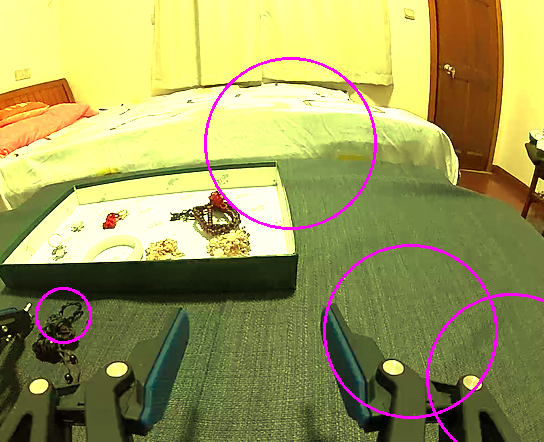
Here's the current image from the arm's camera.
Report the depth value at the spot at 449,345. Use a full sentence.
Seen from the camera, the spot at 449,345 lies at a depth of 16.2 centimetres.
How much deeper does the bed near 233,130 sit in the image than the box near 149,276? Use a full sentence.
The distance from the camera to the bed near 233,130 exceeds that to the box near 149,276 by 38.0 centimetres.
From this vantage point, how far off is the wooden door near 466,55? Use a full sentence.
Measured from the camera, the wooden door near 466,55 is 159.5 centimetres away.
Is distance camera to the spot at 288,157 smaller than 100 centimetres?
Yes.
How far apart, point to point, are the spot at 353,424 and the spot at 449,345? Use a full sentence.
Measured in 3D, the distance from the spot at 353,424 to the spot at 449,345 is 9.5 centimetres.
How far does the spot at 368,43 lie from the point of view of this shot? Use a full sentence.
Relative to the camera, the spot at 368,43 sits at a depth of 160.7 centimetres.
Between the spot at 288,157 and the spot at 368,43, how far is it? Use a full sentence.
The direct distance between the spot at 368,43 and the spot at 288,157 works out to 162.2 centimetres.
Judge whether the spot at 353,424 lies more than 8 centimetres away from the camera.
Yes.
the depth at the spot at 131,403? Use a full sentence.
Along the camera's viewing axis, the spot at 131,403 is 5.8 centimetres out.
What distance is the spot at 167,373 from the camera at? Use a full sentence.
Along the camera's viewing axis, the spot at 167,373 is 7.9 centimetres out.
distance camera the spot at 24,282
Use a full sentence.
From the viewpoint of this photo, the spot at 24,282 is 21.1 centimetres away.
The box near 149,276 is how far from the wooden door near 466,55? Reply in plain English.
Straight-line distance, the wooden door near 466,55 to the box near 149,276: 257.8 centimetres.
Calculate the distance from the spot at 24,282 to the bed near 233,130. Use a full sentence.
The estimated distance from the bed near 233,130 to the spot at 24,282 is 49.0 centimetres.
